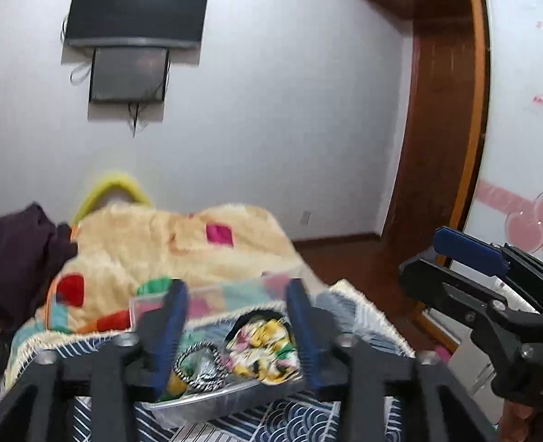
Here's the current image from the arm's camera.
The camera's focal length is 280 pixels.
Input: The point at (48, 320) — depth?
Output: Estimated at 0.43 m.
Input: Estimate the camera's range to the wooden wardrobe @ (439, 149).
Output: It's roughly 1.85 m from the lens.
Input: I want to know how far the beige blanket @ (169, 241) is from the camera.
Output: Maybe 0.74 m.
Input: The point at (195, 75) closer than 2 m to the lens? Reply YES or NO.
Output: YES.
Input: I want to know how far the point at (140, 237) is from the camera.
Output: Roughly 0.72 m from the viewpoint.
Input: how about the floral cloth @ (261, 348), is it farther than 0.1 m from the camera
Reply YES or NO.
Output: YES.
